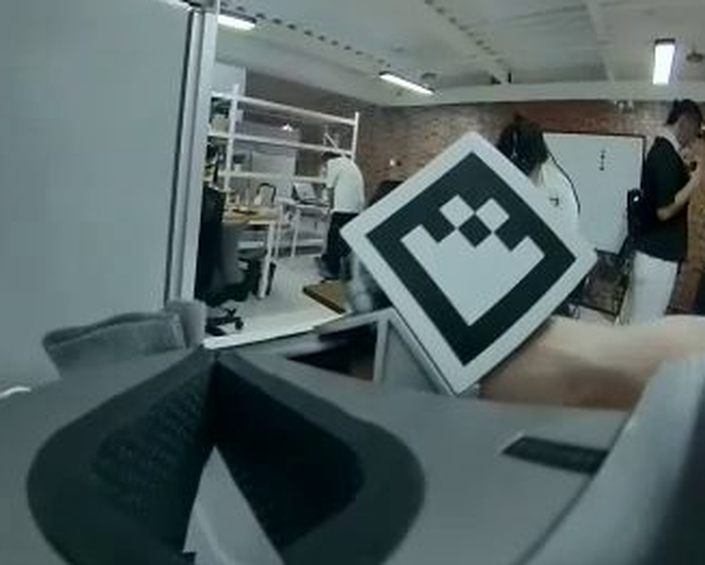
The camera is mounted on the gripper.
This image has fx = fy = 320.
the surface at (154, 149) ↔ the surface at (160, 240) distance ... 0.21 m
nearer to lens (the surface at (154, 149) / the surface at (384, 169)) ... the surface at (154, 149)
greater camera distance (the surface at (281, 302), the surface at (160, 240)) ... the surface at (281, 302)
the surface at (182, 42) camera distance ... 0.49 m
the surface at (208, 292) range from camera ... 1.92 m
range the surface at (182, 42) to the surface at (208, 292) ... 1.64 m
